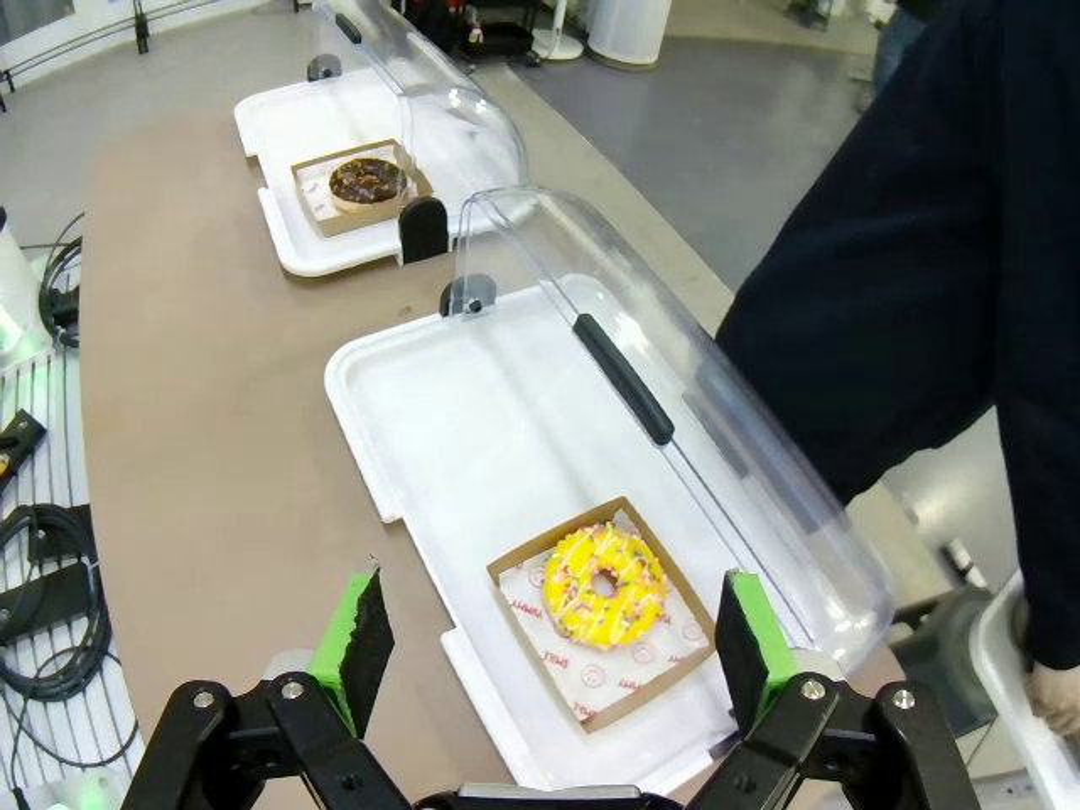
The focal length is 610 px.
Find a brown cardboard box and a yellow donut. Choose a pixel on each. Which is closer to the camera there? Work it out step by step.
Brown cardboard box: pixel (620, 513), depth ≈ 48.1 cm
Yellow donut: pixel (616, 620), depth ≈ 42.6 cm
Compare the depths: 42.6 < 48.1
Closer: yellow donut
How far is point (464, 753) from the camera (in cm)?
38.9
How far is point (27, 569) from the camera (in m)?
0.513
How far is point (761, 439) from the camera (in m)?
0.379
